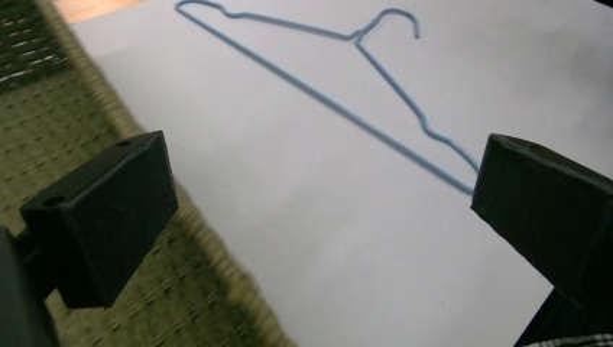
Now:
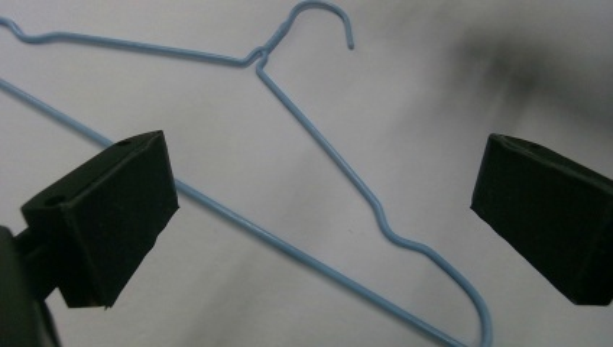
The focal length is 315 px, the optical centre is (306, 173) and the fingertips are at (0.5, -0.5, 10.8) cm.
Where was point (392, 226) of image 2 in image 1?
[432, 127]
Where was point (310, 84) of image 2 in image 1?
[388, 54]
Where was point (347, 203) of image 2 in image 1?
[404, 113]
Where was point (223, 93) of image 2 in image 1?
[335, 51]
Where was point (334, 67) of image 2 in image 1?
[405, 47]
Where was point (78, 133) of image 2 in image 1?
[257, 60]
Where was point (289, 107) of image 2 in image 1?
[374, 63]
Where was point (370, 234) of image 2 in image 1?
[416, 130]
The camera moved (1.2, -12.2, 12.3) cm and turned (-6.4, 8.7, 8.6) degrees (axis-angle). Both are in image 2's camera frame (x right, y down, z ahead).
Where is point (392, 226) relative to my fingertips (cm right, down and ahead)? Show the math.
Match in image 1: (432, 127)
Lens distortion: small
Corrected for the turn = (432, 127) rotated by (6.4, -8.7, -8.6) degrees = (371, 79)
Shift in y = 79 - 226 = -147 px
Pixels from centre = 79 - 173 = -94 px
Depth = (focal length * move down - pixels from centre * move ahead) / shift = (315 * (-12.2) - (-94) * 12.3) / (-147) = (-3843 - (-1156.2)) / (-147) = -2686.8 / (-147) = 18.3 cm
Right of the camera = (x - centre x) * depth / focal length = (392 - 306) * 18.3 / 315 = 5.0 cm
Down from the camera = (y - centre y) * depth / focal length = (226 - 173) * 18.3 / 315 = 3.1 cm
Offset = (right, down, depth) - fingertips = (5.0, 3.1, 18.3) - (0.5, -0.5, 10.8) = (4.5, 3.6, 7.5) cm
Would closing now pinch that exact spot? no
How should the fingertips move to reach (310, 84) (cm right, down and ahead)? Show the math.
Match in image 1: (388, 54)
Lens distortion: small
Corrected for the turn = (388, 54) rotated by (6.4, -8.7, -8.6) degrees = (320, 7)
Shift in y = 7 - 84 = -77 px
Pixels from centre = 7 - 173 = -166 px
Depth = (focal length * move down - pixels from centre * move ahead) / shift = (315 * (-12.2) - (-166) * 12.3) / (-77) = (-3843 - (-2041.8)) / (-77) = -1801.2 / (-77) = 23.4 cm
Right of the camera = (x - centre x) * depth / focal length = (310 - 306) * 23.4 / 315 = 0.3 cm
Down from the camera = (y - centre y) * depth / focal length = (84 - 173) * 23.4 / 315 = -6.6 cm
Offset = (right, down, depth) - fingertips = (0.3, -6.6, 23.4) - (0.5, -0.5, 10.8) = (-0.2, -6.1, 12.6) cm
Would closing now pinch that exact spot? no
